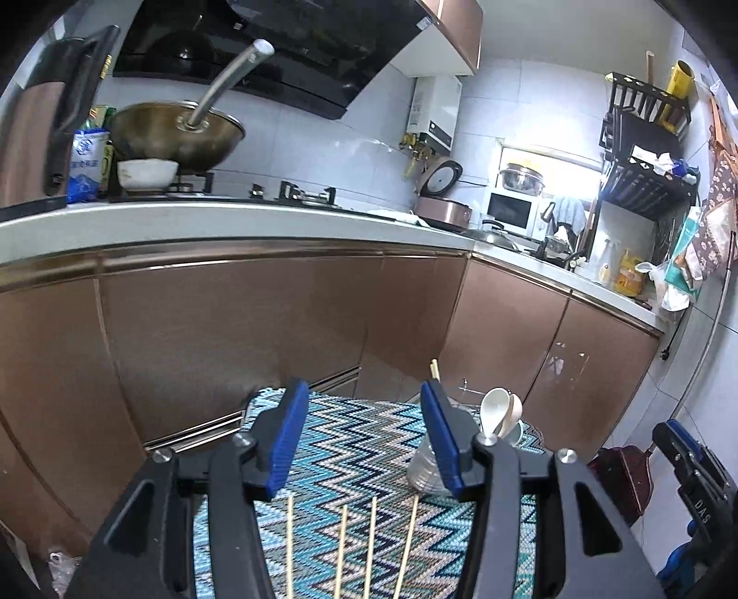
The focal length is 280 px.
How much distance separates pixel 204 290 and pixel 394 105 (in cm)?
138.4

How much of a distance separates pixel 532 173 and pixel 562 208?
0.388m

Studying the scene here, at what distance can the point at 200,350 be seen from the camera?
381 millimetres

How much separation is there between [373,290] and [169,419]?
518mm

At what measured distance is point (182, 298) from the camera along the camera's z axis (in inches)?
13.00

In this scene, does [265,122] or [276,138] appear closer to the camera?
[265,122]

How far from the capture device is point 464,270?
110.6 cm

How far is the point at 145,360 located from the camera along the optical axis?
1.012ft

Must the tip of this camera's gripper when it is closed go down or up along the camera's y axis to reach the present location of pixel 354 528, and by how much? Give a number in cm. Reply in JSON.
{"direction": "down", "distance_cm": 24.6}

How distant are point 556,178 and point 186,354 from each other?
1871 mm

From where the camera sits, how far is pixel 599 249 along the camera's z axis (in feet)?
3.631

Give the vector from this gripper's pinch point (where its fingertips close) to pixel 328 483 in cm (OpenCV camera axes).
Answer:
(-5.3, 21.3, 22.0)

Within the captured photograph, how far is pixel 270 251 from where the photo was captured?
416mm

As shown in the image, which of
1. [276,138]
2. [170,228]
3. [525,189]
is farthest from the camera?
[525,189]

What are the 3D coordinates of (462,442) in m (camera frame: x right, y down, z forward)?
(0.031, 0.042, 0.079)

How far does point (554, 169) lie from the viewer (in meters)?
1.260

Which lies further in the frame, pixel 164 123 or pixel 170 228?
pixel 164 123

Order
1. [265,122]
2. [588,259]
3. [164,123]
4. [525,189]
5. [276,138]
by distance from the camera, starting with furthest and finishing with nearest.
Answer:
[525,189]
[588,259]
[276,138]
[265,122]
[164,123]

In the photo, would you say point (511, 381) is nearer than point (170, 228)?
No

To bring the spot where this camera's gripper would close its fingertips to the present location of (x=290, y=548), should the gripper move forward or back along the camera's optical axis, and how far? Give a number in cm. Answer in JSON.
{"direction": "forward", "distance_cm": 10.6}

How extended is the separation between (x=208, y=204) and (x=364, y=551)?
48.1 cm

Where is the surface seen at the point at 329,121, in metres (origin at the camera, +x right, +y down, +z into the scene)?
(-0.149, -0.782, 0.979)

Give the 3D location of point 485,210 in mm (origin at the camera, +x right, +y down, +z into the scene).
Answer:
(712, -596, 1504)

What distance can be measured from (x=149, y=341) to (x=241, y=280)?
169 millimetres

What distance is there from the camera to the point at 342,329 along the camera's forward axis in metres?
0.635

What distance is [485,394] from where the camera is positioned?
3.708ft

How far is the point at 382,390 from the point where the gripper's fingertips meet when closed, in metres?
0.834
